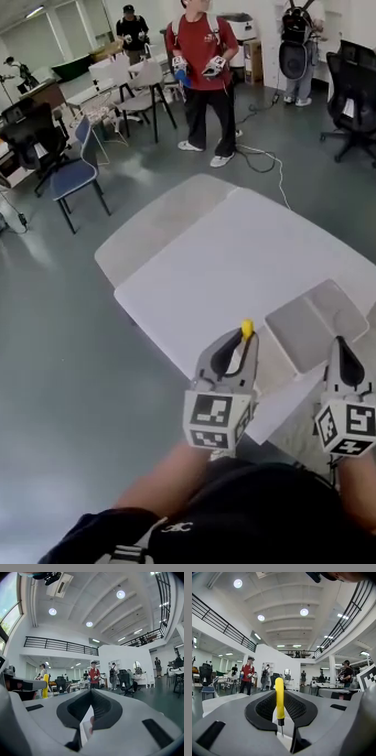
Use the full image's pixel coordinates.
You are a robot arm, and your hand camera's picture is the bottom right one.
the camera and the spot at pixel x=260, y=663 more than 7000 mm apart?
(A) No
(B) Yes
A
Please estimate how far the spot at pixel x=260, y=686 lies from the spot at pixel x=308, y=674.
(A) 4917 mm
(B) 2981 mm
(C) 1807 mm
A
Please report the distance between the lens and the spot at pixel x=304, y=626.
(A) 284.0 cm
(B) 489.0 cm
B
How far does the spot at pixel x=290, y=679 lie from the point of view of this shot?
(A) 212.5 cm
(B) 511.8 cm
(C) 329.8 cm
C
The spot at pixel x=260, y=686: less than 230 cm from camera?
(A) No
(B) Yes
A
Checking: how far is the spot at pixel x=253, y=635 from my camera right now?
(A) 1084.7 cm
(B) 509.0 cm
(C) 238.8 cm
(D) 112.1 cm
B
